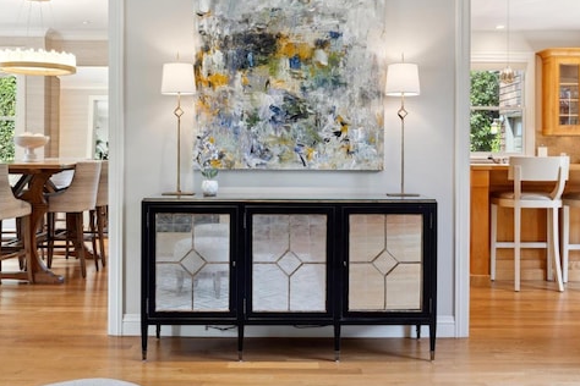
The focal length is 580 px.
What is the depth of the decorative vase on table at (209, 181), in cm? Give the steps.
Edge pixels: (209, 167), (209, 196)
Physical size ≈ 16.9 cm
Apparent size = 196 - 167 = 29 px
Distance from the camera = focal length * physical size / apparent size = 580 * 16.9 / 29 = 338.0 cm
